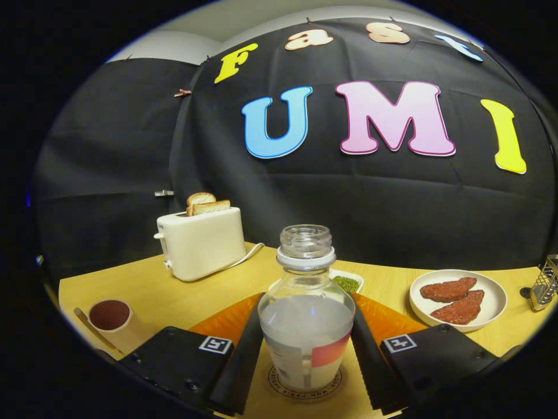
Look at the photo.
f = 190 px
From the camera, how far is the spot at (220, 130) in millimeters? 805
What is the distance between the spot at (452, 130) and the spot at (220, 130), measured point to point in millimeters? 914
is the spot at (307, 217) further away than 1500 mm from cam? no
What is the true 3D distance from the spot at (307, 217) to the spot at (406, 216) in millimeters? 309
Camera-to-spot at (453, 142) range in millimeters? 321
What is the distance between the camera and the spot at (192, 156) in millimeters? 950
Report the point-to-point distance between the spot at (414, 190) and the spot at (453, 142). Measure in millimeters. 212
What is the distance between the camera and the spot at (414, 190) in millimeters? 416
